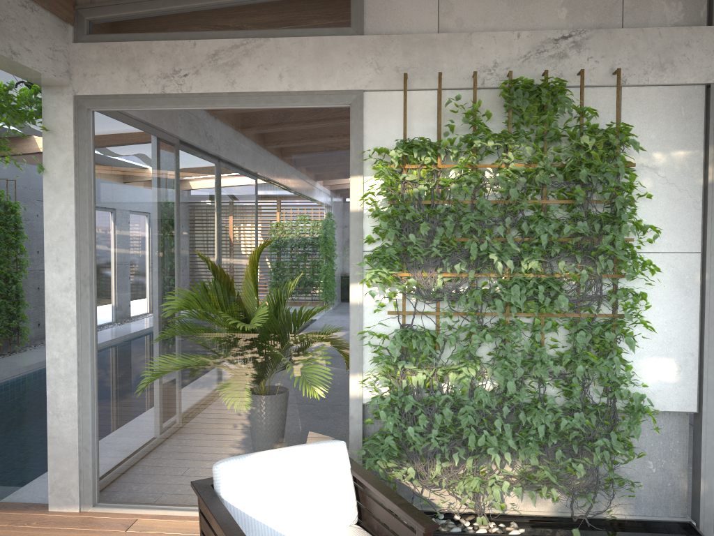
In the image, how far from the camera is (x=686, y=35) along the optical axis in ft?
11.6

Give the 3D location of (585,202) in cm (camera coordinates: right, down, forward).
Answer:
(128, -37, 345)

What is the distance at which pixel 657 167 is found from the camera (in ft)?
11.8

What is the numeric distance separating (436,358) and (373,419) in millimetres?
620

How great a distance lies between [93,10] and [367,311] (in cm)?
253

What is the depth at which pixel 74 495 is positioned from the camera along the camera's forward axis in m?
3.97

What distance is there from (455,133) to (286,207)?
1.12 meters

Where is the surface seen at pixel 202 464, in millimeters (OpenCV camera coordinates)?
(-985, 1252, 3944)

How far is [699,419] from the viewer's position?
3663mm

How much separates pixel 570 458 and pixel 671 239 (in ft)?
4.59

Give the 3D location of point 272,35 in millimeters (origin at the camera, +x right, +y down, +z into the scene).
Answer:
(-515, -1411, 3762)

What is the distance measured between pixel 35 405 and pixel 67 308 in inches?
145

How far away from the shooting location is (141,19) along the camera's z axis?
3.87 m

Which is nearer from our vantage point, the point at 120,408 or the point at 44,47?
the point at 44,47

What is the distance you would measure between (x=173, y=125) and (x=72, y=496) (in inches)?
96.8

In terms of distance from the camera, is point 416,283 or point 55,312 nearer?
point 416,283

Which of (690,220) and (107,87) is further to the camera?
(107,87)

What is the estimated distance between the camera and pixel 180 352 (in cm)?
393

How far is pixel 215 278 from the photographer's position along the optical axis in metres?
3.89

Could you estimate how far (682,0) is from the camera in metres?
3.56

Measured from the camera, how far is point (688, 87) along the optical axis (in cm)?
357
